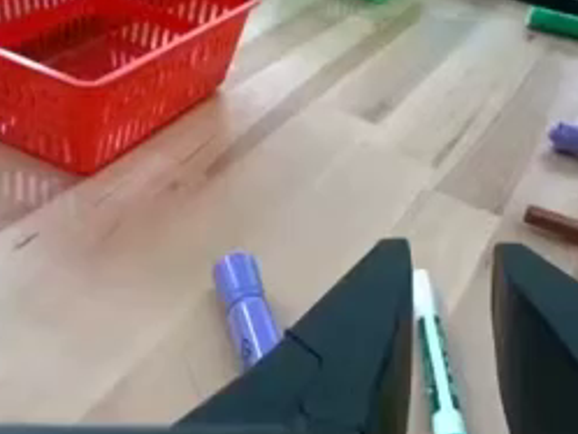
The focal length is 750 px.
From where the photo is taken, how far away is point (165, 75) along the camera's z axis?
0.381 m

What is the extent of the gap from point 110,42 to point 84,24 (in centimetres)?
1.8

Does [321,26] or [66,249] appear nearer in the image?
[66,249]

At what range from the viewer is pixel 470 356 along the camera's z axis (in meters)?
0.305

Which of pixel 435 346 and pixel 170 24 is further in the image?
pixel 170 24

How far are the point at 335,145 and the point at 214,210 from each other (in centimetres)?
9.7

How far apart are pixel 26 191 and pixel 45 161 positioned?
2.4 cm

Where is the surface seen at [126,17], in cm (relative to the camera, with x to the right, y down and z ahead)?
(-10.0, -12.6, 48.1)

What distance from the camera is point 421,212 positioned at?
383 mm

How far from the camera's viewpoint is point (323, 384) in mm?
66

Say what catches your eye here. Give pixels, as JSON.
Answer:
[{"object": "square red mesh basket", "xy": [80, 45]}]

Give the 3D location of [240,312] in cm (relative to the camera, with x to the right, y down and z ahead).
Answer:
(-1.7, 3.5, 29.0)

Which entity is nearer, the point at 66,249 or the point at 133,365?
the point at 133,365

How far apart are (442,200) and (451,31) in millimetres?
267

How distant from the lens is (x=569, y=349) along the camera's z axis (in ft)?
0.236

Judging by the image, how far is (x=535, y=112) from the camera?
505 millimetres

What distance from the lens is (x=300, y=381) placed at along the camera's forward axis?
0.218ft

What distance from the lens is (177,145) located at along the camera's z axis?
403 mm
